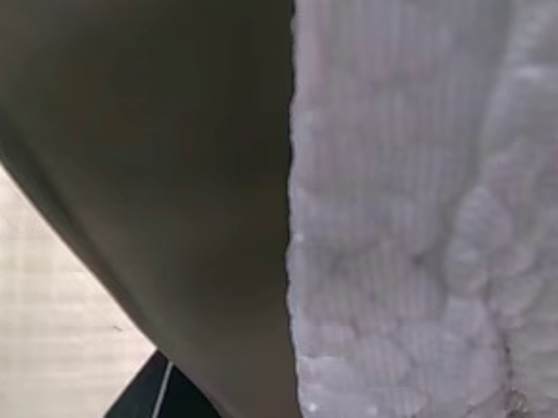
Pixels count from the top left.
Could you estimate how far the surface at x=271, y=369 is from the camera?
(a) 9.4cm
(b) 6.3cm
b
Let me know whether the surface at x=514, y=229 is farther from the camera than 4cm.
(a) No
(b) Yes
b
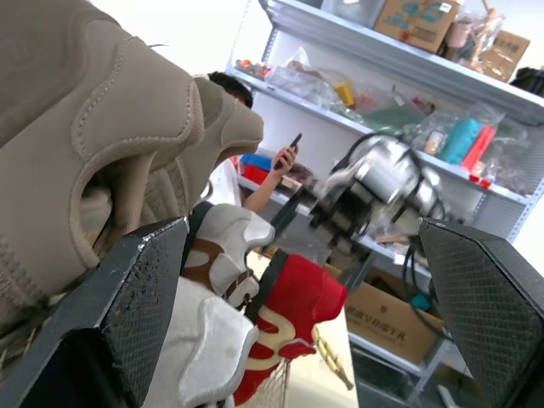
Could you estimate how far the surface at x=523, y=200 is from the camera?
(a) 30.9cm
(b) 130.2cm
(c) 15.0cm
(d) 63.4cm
b
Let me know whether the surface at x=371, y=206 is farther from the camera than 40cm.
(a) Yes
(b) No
b
